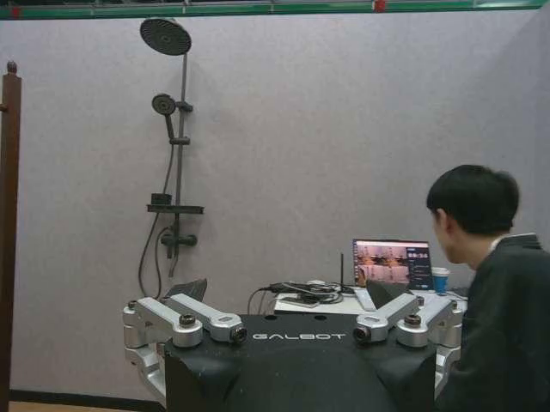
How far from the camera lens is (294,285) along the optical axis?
151.6 centimetres

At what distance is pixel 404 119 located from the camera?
1.712 metres

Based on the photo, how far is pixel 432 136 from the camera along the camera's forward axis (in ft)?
5.564

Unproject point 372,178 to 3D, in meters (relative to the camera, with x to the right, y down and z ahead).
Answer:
(0.520, -0.147, 1.717)

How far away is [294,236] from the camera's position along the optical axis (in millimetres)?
1744

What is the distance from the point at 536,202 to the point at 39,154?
2643mm

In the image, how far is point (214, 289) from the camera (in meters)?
1.768

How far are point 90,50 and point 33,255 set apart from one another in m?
1.204

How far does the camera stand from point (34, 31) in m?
1.912

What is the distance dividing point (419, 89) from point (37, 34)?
2147mm

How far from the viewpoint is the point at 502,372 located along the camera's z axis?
24.19 inches

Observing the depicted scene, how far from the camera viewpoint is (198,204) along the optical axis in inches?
70.68

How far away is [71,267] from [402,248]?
174.1 cm

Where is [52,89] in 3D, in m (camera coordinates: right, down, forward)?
(-1.241, -0.672, 1.893)

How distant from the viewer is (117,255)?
1.826 metres

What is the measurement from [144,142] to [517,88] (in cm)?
194.8

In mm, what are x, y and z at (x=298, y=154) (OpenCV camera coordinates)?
(144, -276, 1756)

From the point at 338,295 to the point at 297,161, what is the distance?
717mm
